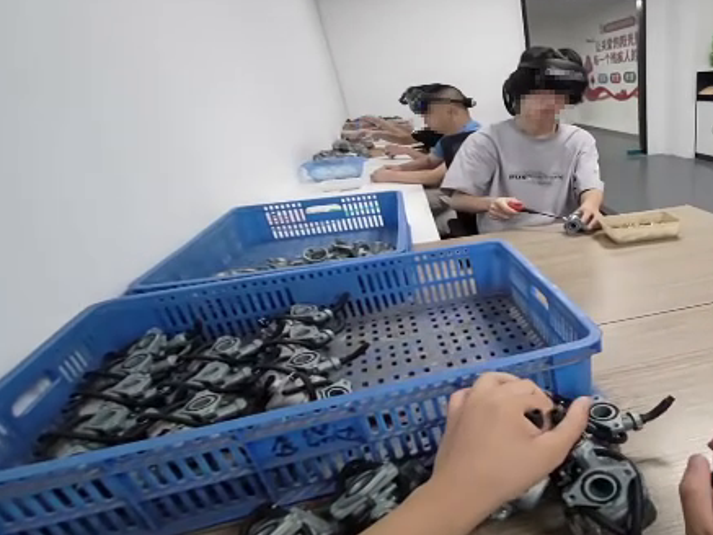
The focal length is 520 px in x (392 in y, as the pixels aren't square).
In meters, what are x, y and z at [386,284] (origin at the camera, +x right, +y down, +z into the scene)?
(0.054, 0.039, 0.943)

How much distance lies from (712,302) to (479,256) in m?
0.406

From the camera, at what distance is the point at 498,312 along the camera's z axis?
0.825 m

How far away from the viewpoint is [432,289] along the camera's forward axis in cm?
93.2

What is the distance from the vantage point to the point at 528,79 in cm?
133.5

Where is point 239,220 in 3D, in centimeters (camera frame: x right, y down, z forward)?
(-26.6, -15.5, 143.6)

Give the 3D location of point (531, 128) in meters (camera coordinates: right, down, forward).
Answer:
(0.508, -0.558, 1.463)

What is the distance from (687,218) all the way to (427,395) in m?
0.948

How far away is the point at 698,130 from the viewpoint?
186.54 inches

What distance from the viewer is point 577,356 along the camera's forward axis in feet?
1.614

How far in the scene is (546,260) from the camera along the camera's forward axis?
1078 mm

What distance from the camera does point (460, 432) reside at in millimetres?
399

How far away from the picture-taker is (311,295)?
2.948 feet

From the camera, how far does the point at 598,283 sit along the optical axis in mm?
913
